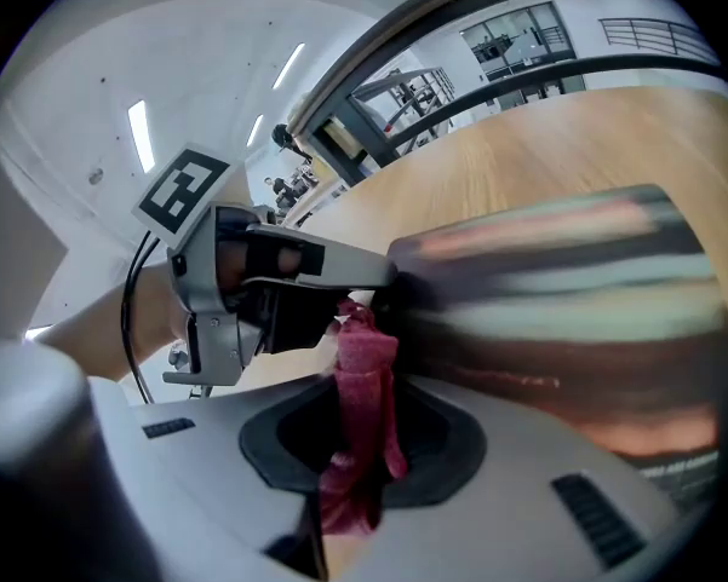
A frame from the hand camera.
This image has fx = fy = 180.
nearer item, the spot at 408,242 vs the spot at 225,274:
the spot at 225,274
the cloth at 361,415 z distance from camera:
8 centimeters
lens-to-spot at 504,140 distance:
15 centimeters
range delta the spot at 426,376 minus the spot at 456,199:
-6 centimeters
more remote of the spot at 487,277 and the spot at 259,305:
the spot at 259,305
